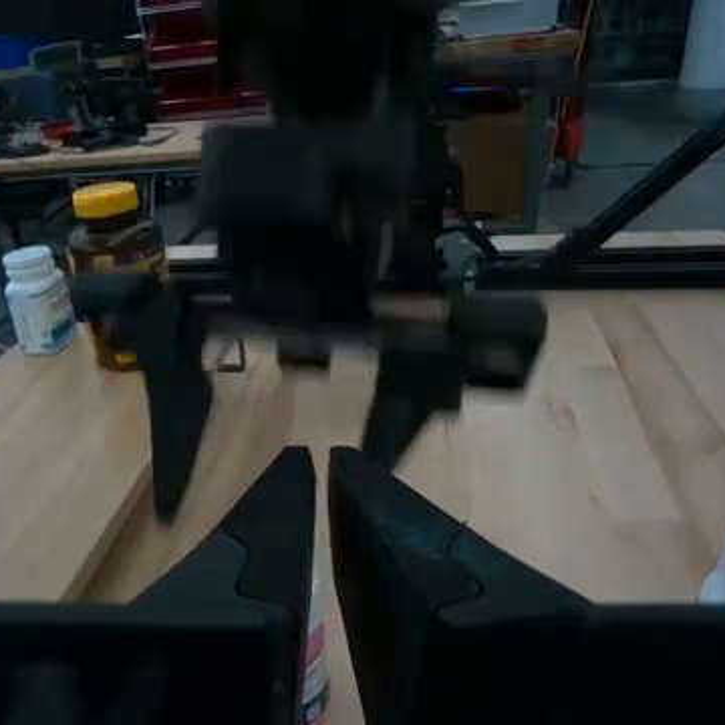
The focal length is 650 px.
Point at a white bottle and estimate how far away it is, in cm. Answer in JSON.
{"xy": [39, 303], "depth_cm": 54.7}
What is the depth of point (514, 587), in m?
0.062
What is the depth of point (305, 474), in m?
0.093
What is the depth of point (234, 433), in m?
0.509
